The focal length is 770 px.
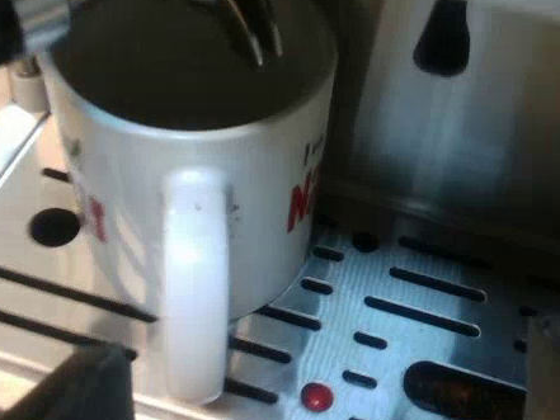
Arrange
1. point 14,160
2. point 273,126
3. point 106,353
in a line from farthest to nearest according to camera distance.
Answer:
point 14,160 → point 273,126 → point 106,353

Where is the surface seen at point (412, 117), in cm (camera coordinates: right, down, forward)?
(4.6, -3.2, 26.8)

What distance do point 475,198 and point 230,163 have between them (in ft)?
0.406

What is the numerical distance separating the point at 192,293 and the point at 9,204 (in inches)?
5.26

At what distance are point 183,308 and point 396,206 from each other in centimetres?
13.5

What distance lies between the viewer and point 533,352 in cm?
11.1

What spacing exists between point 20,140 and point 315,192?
12.8 centimetres

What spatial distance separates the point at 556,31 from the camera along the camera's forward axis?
0.735 feet

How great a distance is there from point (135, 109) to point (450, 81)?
4.18 inches

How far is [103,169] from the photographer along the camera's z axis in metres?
0.212

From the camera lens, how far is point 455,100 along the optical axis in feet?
0.842

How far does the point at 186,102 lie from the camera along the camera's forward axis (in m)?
0.203

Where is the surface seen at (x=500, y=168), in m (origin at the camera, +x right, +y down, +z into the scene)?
(0.079, -0.015, 0.274)

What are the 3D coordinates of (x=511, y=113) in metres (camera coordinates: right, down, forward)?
(0.077, -0.032, 0.254)

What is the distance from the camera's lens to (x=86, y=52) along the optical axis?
20.6 cm

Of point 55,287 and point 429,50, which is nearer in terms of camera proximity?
point 429,50

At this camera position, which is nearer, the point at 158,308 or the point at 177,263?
the point at 177,263

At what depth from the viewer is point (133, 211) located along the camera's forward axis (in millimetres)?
220

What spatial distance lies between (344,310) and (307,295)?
0.047 feet

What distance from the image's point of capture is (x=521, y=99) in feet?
0.815

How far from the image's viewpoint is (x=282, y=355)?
0.860 feet

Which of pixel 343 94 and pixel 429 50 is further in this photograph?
pixel 343 94

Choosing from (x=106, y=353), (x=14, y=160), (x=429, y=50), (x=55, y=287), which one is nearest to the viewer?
(x=106, y=353)
